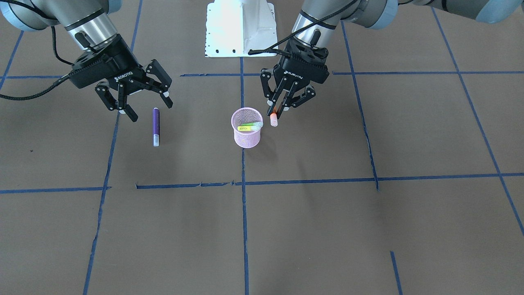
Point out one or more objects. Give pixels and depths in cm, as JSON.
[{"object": "purple highlighter pen", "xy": [156, 121], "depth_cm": 89.6}]
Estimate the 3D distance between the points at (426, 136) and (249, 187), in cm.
60.4
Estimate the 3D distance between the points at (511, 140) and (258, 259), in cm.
91.1
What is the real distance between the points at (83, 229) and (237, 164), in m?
0.453
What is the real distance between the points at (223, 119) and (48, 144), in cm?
53.3
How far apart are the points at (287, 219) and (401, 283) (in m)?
0.337
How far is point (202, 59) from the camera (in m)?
1.016
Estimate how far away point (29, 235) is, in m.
0.752
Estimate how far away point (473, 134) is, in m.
0.936
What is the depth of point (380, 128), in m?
0.929
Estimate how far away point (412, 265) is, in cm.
75.8
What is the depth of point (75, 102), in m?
0.921
